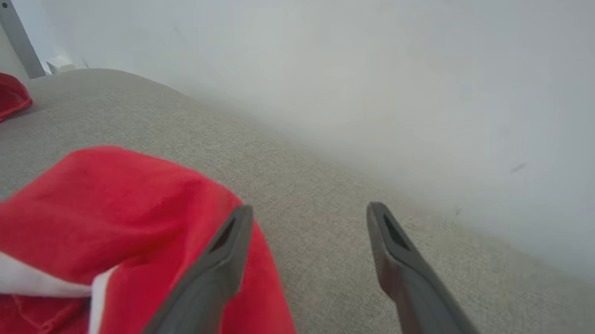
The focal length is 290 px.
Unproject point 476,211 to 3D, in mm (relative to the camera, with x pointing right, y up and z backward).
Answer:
(218, -53, -332)

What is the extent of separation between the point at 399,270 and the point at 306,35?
0.359 m

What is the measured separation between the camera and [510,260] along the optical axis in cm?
18.6

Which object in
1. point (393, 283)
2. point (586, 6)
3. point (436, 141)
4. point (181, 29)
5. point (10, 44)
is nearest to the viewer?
point (393, 283)

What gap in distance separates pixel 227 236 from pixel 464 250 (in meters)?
0.174

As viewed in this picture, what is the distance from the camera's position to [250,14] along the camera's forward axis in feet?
1.367

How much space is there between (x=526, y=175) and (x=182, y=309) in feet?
1.144

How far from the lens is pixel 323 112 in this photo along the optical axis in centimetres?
40.6

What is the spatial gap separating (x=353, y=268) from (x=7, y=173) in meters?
0.235

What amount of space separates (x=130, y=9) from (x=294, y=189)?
520 millimetres

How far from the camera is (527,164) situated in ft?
0.929

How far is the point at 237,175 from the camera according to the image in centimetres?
22.9

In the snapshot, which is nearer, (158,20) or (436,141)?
(436,141)

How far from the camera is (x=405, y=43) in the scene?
315 mm

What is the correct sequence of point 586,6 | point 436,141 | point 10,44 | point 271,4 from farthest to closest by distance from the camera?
point 10,44 → point 271,4 → point 436,141 → point 586,6

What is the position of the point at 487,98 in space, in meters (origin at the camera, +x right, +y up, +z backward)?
(0.191, 0.070, -0.285)

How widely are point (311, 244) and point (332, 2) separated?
0.287 metres

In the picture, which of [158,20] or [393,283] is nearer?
[393,283]

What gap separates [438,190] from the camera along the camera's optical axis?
13.82 inches

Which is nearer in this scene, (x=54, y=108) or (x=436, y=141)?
(x=54, y=108)

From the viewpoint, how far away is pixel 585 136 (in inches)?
9.66

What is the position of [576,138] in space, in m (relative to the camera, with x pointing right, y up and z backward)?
(0.262, 0.028, -0.250)

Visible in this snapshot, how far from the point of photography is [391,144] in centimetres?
36.6
